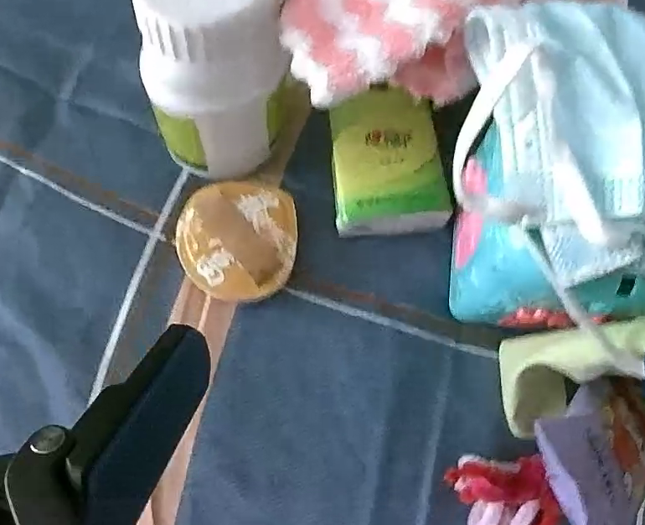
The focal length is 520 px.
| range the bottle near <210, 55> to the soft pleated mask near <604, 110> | 12.2 centimeters |
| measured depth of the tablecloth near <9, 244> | 21.4 centimeters |
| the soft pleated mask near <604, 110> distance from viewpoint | 12.0 centimeters |
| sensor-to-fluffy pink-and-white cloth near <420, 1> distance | 14.5 centimeters |
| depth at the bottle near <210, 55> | 15.5 centimeters |
